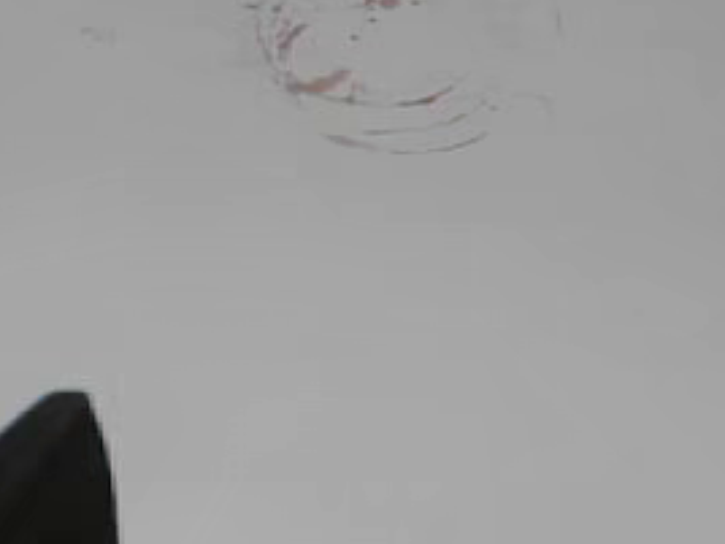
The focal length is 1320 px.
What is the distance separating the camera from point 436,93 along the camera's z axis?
1.397 ft

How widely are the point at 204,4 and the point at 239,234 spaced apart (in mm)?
101

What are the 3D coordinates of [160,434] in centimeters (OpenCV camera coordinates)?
(-5.2, 4.2, 35.6)

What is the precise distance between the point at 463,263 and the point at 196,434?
9.0 centimetres

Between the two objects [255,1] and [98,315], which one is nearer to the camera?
[98,315]

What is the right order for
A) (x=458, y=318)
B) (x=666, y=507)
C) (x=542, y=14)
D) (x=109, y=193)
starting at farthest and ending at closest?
(x=542, y=14), (x=109, y=193), (x=458, y=318), (x=666, y=507)

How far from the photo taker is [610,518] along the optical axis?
13.27 inches

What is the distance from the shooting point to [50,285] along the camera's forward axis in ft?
1.265

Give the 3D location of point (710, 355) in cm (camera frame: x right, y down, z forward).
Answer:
(9.6, 2.3, 36.3)

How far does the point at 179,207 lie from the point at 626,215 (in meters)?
0.134

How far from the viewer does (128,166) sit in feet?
1.349

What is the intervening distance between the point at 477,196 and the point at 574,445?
0.288 feet

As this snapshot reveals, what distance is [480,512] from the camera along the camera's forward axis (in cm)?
34.0

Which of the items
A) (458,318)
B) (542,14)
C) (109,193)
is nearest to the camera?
(458,318)

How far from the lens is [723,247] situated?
38.5 cm

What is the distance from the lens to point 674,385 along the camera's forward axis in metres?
0.359

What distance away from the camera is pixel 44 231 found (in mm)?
397

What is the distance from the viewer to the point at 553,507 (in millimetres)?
339

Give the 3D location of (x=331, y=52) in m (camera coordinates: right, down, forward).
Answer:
(-0.010, -0.072, 0.438)

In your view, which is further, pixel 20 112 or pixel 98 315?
pixel 20 112

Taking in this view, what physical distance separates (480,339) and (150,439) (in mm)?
92

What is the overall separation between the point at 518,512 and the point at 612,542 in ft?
0.082
